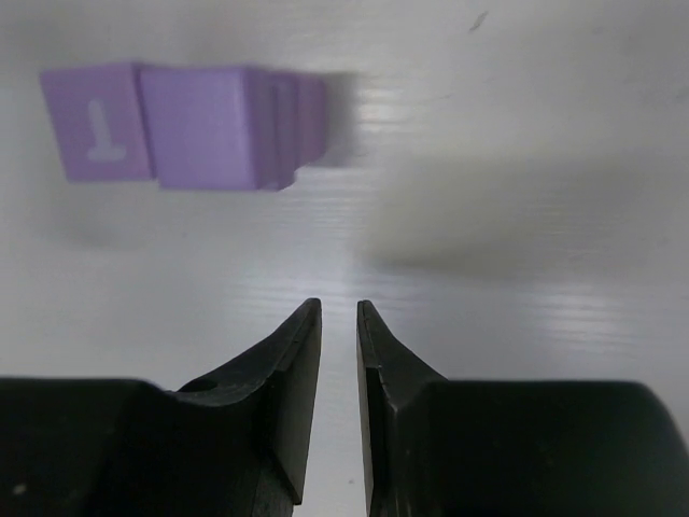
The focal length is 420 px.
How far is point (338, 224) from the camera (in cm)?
16.9
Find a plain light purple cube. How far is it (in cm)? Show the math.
Position in the image: (312, 86)
Edges: (312, 74), (313, 160)
Apparent size = √((313 − 312)² + (160 − 74)²) = 86 px
Physical size ≈ 2.9 cm
Distance from the camera = focal length × physical size / apparent size = 420 × 2.9 / 86 = 14.2 cm
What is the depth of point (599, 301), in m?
0.156
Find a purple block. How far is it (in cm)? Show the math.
Position in the image: (94, 107)
Edges: (88, 67), (105, 180)
Apparent size = √((105 − 88)² + (180 − 67)²) = 114 px
Physical size ≈ 2.8 cm
Distance from the camera = focal length × physical size / apparent size = 420 × 2.8 / 114 = 10.3 cm
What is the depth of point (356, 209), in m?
0.165
